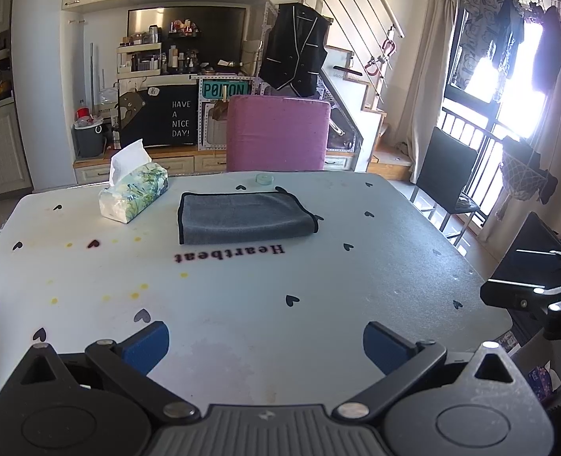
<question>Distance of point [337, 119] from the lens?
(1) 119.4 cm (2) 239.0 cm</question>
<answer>(2) 239.0 cm</answer>
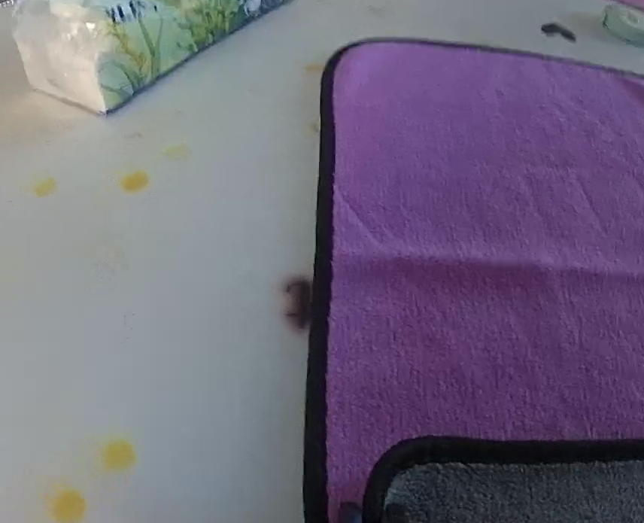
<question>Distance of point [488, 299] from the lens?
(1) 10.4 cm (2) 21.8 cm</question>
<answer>(2) 21.8 cm</answer>
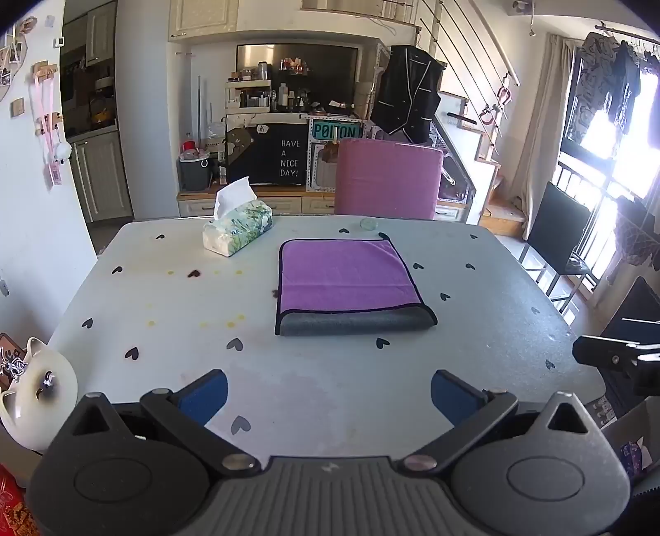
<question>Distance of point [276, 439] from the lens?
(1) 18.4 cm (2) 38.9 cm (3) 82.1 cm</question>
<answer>(2) 38.9 cm</answer>
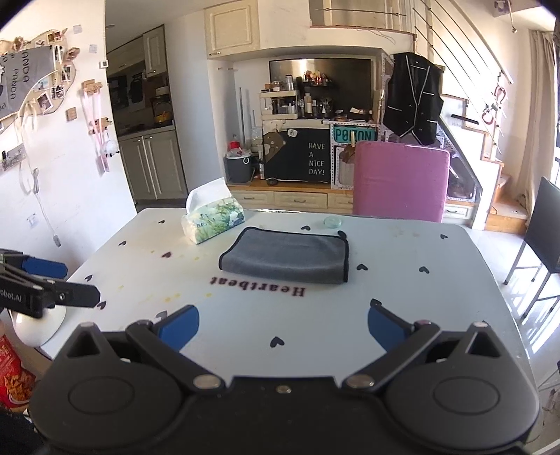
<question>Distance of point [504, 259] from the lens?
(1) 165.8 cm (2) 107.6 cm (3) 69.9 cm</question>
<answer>(1) 165.8 cm</answer>
